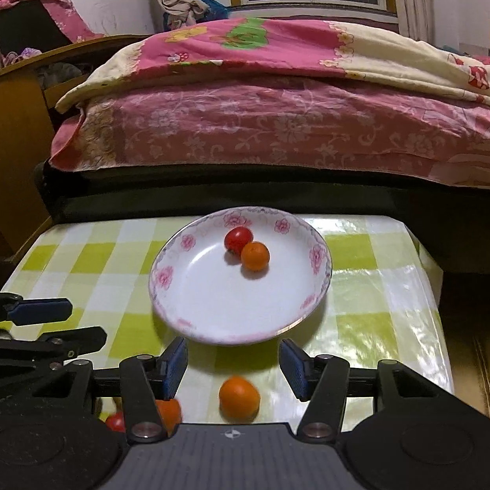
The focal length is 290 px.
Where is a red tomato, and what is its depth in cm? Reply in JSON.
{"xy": [240, 236], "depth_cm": 31.9}
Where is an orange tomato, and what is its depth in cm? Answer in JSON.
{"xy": [170, 410], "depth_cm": 20.4}
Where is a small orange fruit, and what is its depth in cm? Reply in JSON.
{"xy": [240, 398], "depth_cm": 20.5}
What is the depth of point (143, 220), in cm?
40.6
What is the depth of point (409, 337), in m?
0.233
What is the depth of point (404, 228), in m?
0.324
